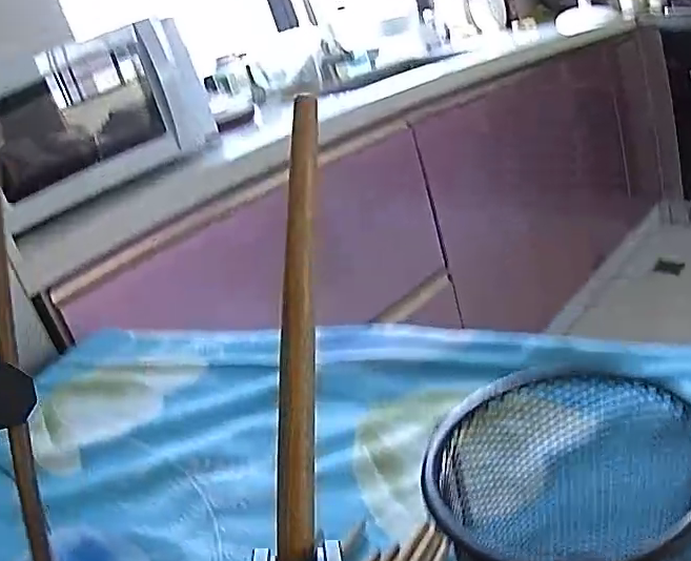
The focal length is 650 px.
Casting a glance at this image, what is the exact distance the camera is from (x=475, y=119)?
133.5 cm

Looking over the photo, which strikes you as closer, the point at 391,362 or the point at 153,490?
the point at 153,490

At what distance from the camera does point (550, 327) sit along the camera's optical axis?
1.66 m

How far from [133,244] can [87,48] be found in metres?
0.35

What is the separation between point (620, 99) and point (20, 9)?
1.75 m

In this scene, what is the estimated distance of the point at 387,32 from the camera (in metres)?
1.90

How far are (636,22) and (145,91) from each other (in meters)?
1.78

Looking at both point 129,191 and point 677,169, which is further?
point 677,169

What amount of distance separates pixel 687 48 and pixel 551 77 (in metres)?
0.76

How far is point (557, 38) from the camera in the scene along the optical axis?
1575mm

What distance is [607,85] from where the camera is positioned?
1880mm

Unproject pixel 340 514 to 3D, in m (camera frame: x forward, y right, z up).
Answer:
(0.308, -0.002, -0.116)

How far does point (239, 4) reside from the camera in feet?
5.66

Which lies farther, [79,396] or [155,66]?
[155,66]

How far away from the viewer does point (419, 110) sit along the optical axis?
47.31 inches

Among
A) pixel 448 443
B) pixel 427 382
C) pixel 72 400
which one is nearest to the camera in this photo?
pixel 448 443

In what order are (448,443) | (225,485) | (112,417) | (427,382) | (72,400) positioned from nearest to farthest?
(448,443) < (225,485) < (427,382) < (112,417) < (72,400)

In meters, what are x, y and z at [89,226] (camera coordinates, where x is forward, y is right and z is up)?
(0.777, -0.320, 0.078)

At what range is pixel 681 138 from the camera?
2.08m

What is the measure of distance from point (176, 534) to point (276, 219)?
689mm

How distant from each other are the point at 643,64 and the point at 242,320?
1.85 m

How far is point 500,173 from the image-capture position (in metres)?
1.42

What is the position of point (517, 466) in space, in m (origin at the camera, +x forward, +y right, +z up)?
(0.201, 0.058, -0.059)
